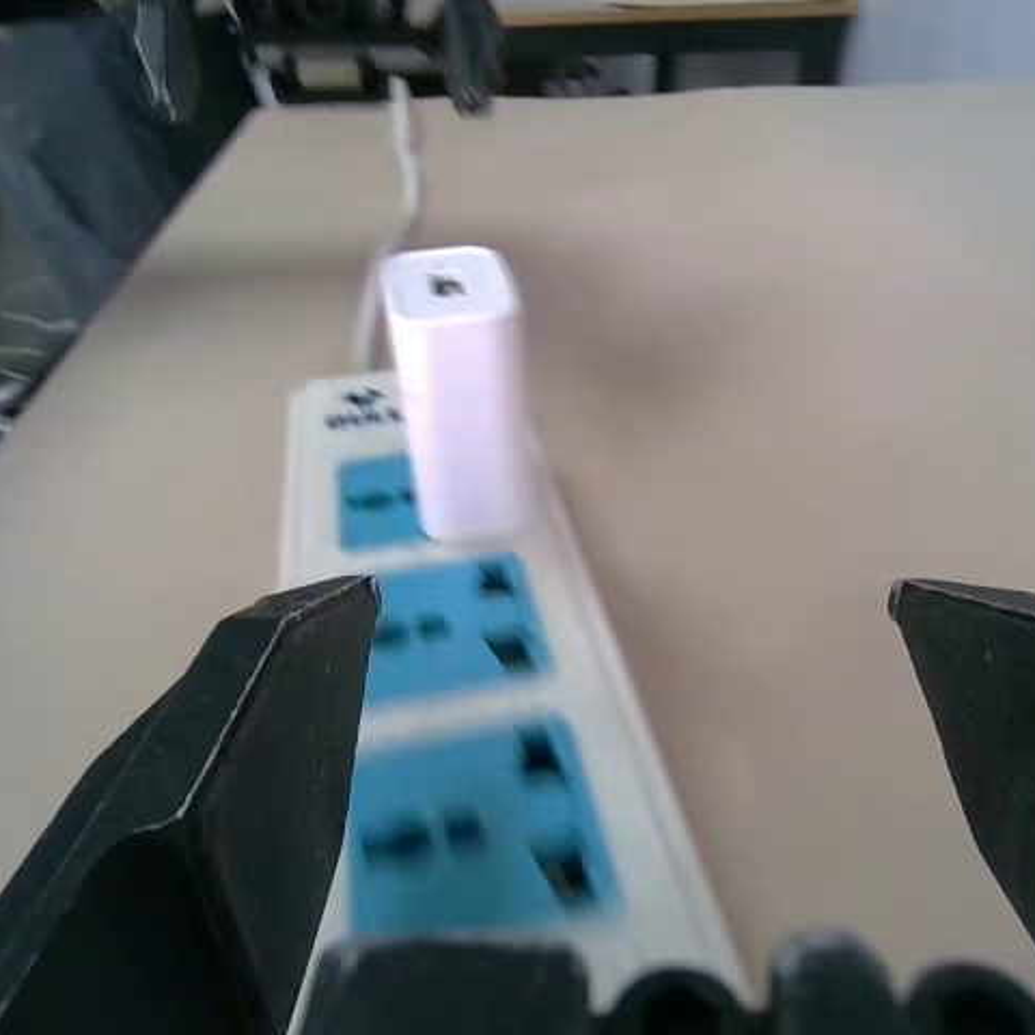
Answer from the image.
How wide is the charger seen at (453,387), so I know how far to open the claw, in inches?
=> I'd say 1.0 in.
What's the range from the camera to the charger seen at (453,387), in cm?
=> Estimated at 16.6 cm.
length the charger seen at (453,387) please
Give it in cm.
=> Best guess, 6.3 cm.
